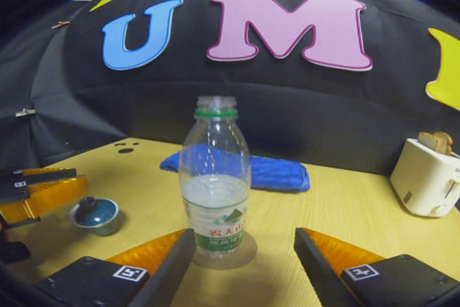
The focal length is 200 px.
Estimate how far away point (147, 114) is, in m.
0.626
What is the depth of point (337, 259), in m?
0.097
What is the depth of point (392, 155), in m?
0.483
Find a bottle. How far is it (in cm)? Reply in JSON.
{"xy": [214, 167], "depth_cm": 16.3}
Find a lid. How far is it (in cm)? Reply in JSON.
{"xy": [93, 211], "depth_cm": 24.8}
